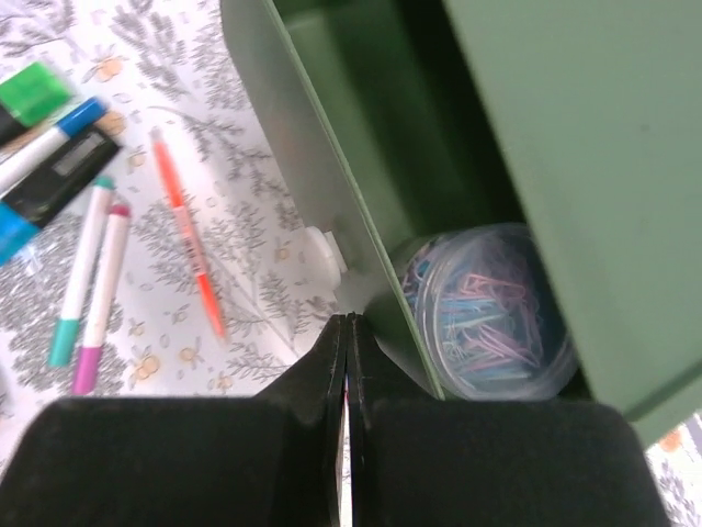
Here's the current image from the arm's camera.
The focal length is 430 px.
Question: Can you tell how far the thin orange pen @ (x=187, y=231) is from the camera (meters)? Just the number.
Answer: 0.295

Question: How far apart, point to point, are the purple-tipped pen @ (x=101, y=296) and the teal-tipped pen @ (x=82, y=269) (meters)? Just the number.
Answer: 0.021

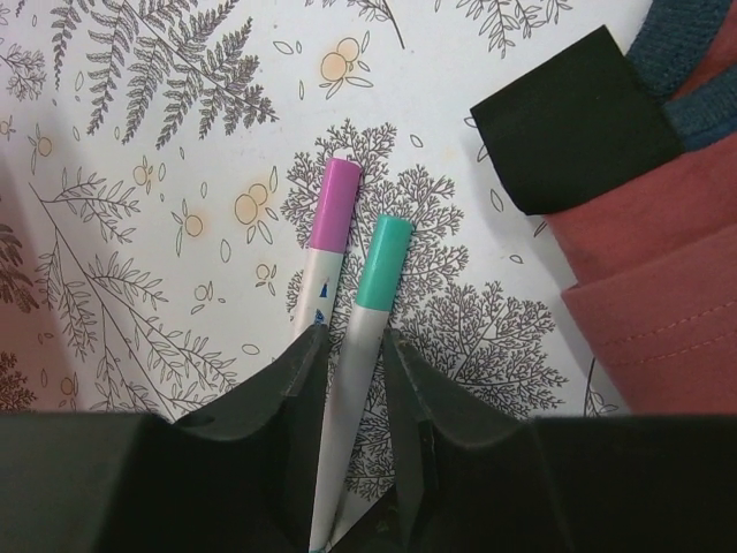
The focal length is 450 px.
Question: Can you tell how far the purple-capped pen @ (x=335, y=202) is from the camera (meters)? Just the number.
Answer: 0.149

Question: How far apart, point to point, are the surface at (x=206, y=421) and the purple-capped pen @ (x=335, y=202) (meters)? Just the number.
Answer: 0.093

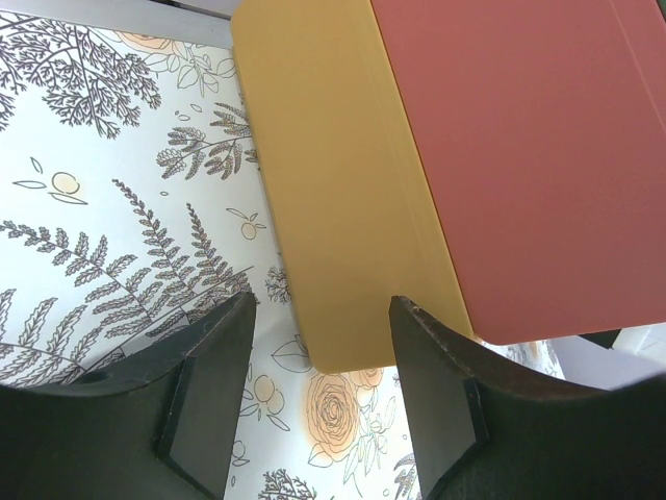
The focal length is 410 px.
Question: Can you tell how far the surface at (x=255, y=52) is from the camera (meters)? Just the number.
Answer: 0.187

Question: How far apart, point to point, are the surface at (x=51, y=278) and the boxy yellow drawer @ (x=333, y=208) (meters)? Just the number.
Answer: 0.100

